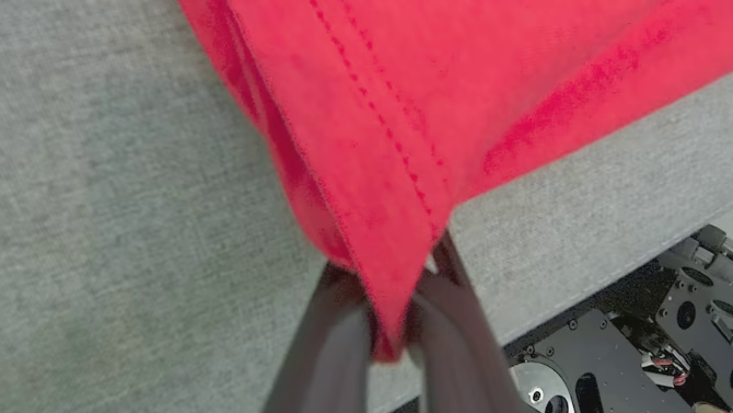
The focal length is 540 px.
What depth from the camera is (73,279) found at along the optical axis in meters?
0.098

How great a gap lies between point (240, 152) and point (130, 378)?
0.051 meters

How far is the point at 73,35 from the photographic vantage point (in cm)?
8.7

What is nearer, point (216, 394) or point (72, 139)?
point (72, 139)

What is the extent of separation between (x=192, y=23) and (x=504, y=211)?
8.8cm

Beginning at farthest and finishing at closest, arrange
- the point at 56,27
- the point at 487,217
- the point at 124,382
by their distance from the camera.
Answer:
the point at 487,217
the point at 124,382
the point at 56,27

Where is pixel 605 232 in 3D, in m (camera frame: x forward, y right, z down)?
(0.163, 0.074, 0.008)

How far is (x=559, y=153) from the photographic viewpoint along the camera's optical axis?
135 mm

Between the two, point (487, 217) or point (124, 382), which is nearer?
point (124, 382)

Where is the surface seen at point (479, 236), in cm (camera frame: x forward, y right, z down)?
(13.8, 2.9, 0.7)

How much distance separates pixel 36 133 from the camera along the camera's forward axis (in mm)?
89

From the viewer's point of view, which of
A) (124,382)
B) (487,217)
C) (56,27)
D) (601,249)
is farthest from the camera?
(601,249)

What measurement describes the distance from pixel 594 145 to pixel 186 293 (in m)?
0.112

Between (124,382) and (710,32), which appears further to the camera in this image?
(710,32)

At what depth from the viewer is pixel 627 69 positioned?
141 millimetres

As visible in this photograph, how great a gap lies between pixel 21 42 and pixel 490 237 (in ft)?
0.360

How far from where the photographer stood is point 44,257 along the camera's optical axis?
0.095 meters

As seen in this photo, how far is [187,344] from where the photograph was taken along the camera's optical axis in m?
0.112

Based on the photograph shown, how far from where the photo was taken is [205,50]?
9.5 cm

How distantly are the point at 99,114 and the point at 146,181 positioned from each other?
1.4cm

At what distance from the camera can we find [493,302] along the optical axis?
5.90 inches

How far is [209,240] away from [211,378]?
0.105 ft

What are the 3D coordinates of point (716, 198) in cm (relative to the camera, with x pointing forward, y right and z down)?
(18.7, 12.6, -0.3)
